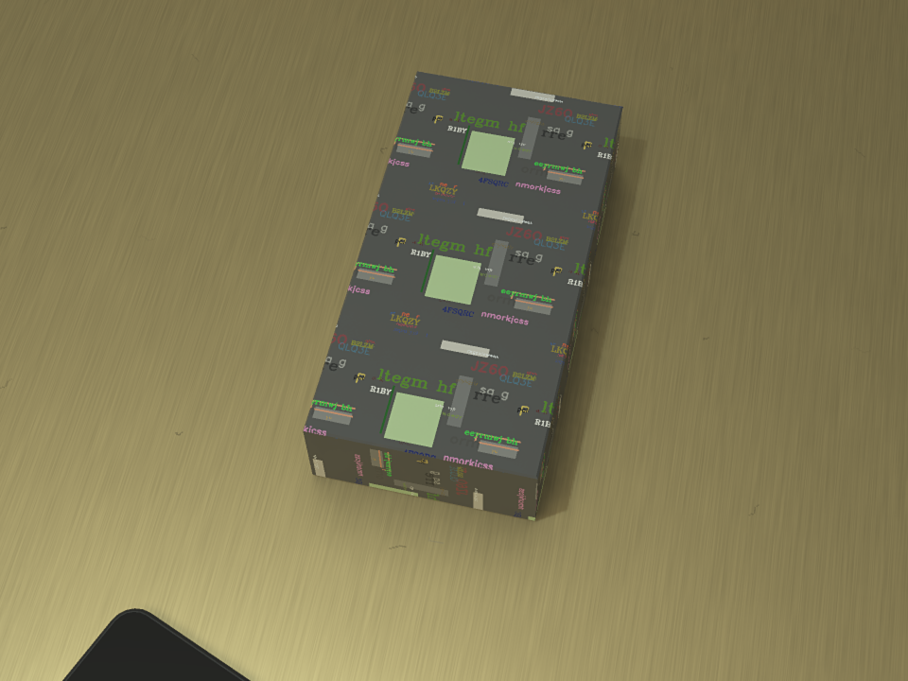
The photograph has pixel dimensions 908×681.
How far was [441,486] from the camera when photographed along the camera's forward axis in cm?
58.9

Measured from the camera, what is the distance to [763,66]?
708 mm

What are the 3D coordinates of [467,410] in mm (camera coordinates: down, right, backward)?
(26, 5, -578)

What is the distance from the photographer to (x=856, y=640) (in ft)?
1.874

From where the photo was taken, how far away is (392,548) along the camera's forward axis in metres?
0.593

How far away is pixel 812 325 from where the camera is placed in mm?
639

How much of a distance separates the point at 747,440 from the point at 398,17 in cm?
26.2

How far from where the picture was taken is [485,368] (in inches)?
23.10

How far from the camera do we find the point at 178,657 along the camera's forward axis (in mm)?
564

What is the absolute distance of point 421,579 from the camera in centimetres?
58.6

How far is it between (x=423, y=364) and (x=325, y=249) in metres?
0.098

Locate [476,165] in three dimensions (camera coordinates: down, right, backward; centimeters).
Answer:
(-7.1, 0.9, -63.5)

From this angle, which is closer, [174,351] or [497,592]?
[497,592]

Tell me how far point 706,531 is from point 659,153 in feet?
0.588

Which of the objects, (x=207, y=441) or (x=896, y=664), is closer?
(x=896, y=664)

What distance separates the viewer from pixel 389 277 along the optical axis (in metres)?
0.608

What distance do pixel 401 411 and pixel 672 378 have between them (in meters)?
0.119

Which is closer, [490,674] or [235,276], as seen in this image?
[490,674]

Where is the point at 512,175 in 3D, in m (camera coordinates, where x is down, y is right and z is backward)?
(-0.067, 0.024, -0.632)

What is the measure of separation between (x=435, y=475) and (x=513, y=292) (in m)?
0.078

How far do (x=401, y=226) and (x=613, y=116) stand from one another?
10.2 cm
